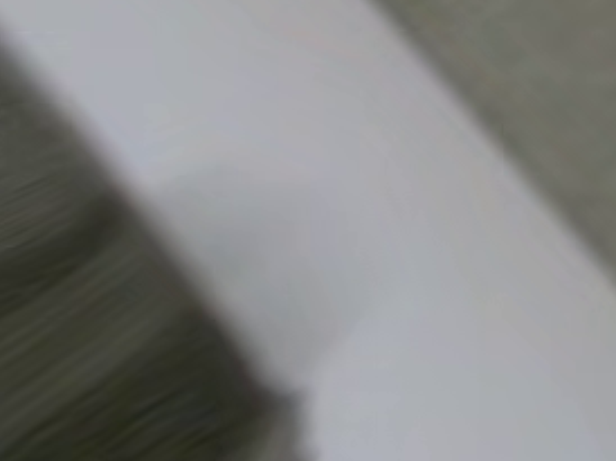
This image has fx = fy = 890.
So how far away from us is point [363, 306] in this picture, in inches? 17.0 in
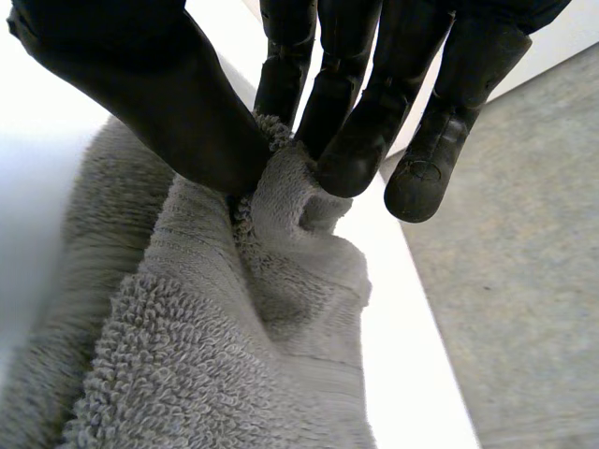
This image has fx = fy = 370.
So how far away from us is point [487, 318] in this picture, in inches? 23.3 in
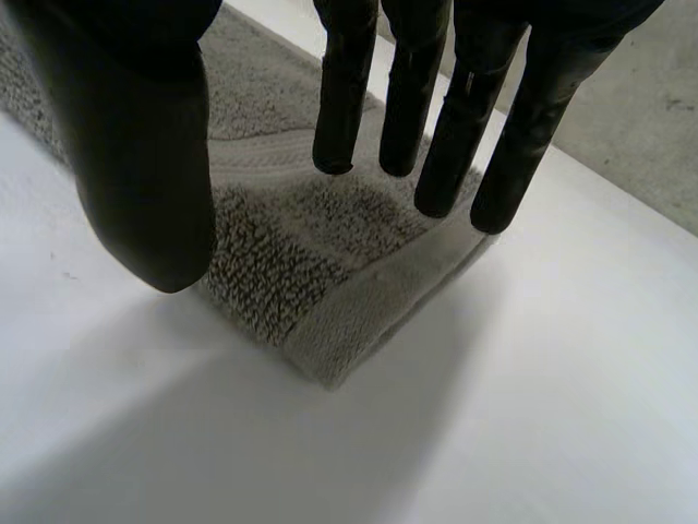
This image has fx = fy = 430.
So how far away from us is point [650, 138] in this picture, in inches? 20.3 in
